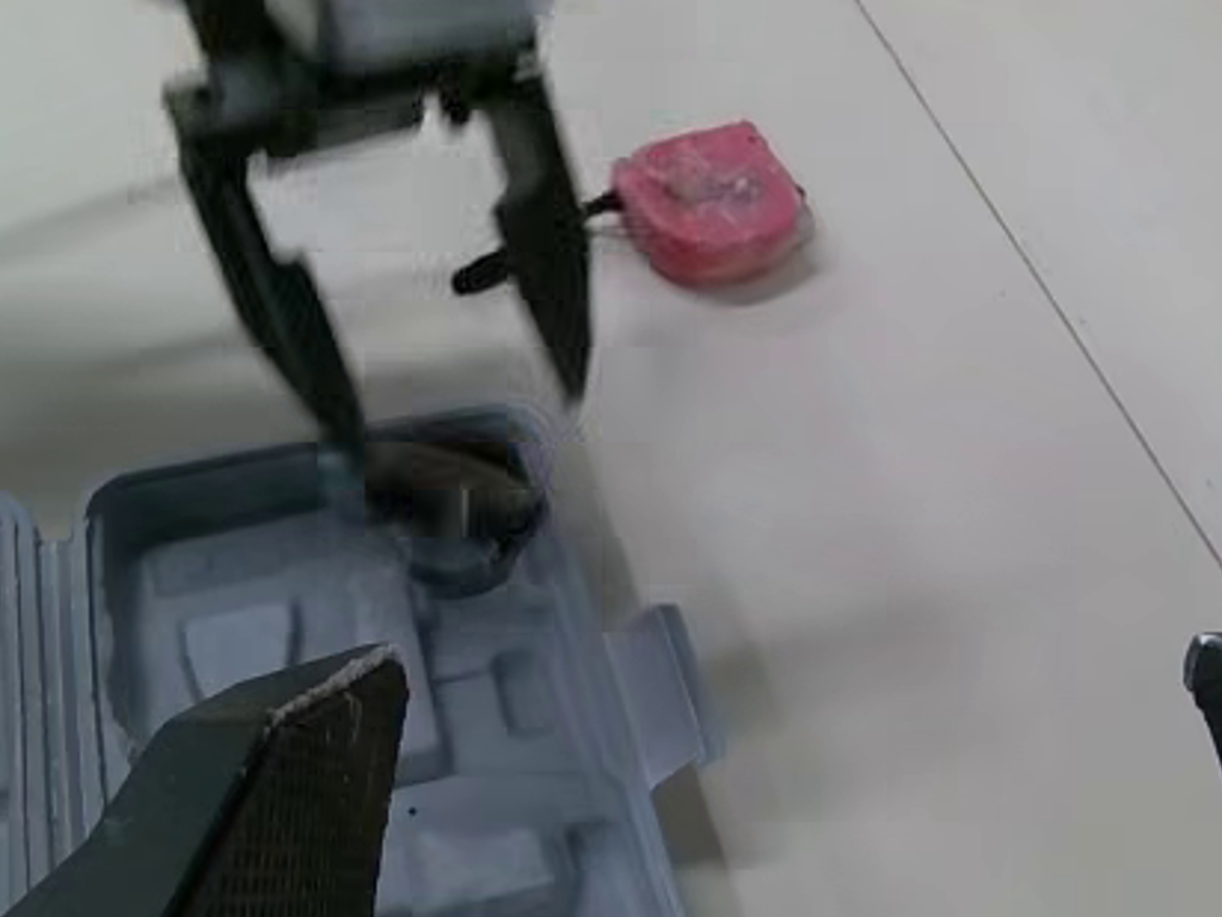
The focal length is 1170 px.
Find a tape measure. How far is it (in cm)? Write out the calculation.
Location: (710, 200)
Opposite edges: (633, 240), (789, 175)
Size in the image = √((789 - 633)² + (240 - 175)²) = 169 px
Real size ≈ 5.8 cm
Depth = focal length × real size / size in the image = 1170 × 5.8 / 169 = 40.2 cm
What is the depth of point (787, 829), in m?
0.29
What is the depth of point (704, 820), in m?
0.29
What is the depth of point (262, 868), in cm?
7.0
